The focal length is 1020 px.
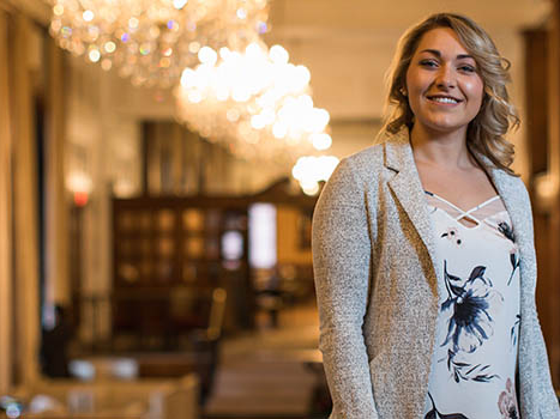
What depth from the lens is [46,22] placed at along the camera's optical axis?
12778 mm

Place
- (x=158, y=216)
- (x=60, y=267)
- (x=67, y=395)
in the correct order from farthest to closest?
(x=158, y=216) > (x=60, y=267) > (x=67, y=395)

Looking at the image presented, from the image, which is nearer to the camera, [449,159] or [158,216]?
[449,159]

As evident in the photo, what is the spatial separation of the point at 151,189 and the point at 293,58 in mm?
4862

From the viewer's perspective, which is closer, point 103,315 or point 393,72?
point 393,72

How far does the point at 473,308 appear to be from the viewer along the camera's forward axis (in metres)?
1.92

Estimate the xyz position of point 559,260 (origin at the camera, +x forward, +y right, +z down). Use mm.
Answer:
(10777, 2978, 544)

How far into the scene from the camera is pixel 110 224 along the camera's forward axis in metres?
16.2

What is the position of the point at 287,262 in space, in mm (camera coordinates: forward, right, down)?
(28641, 204, 1496)

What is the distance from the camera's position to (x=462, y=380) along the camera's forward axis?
1914mm

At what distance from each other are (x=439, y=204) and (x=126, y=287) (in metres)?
14.3

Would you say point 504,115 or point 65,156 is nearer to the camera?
point 504,115

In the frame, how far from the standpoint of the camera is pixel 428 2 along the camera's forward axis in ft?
39.6

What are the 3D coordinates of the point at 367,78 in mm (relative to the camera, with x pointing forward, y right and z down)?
(16300, 1401, -2101)

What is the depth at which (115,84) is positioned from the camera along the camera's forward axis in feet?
54.7

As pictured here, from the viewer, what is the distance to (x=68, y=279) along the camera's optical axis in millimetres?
14099

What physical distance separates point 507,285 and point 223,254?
14.4 meters

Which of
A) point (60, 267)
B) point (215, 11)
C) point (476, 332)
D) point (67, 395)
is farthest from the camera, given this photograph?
point (60, 267)

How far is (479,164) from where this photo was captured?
6.90 ft

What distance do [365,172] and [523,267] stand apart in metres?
0.37

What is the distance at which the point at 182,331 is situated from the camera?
14.9m

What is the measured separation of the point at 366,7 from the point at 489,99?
34.5 feet

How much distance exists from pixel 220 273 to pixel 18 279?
489 cm
